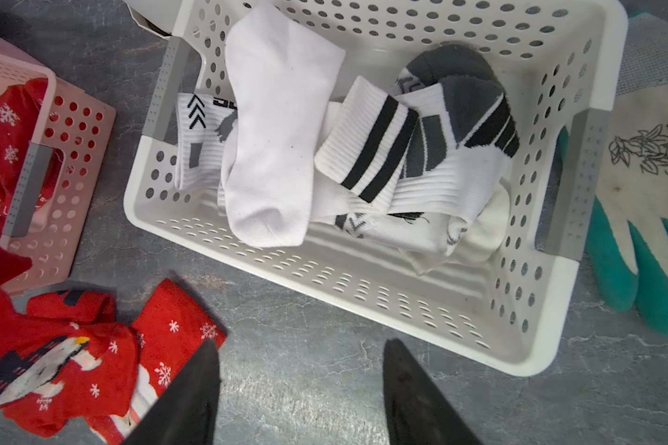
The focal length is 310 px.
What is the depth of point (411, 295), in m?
0.25
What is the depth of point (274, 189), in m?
0.23
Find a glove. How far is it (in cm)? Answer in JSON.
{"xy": [665, 242], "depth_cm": 20.3}
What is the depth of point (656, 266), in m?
0.20
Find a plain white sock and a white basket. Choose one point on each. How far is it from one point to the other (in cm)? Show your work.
Plain white sock: at (282, 63), depth: about 23.8 cm
White basket: at (490, 310), depth: about 22.4 cm
Difference across the image: about 22.6 cm
Depth difference = 23.8 - 22.4 = 1.4 cm
Total distance = sqrt(difference across the image^2 + depth difference^2) = sqrt(22.6^2 + 1.4^2) = 22.6 cm
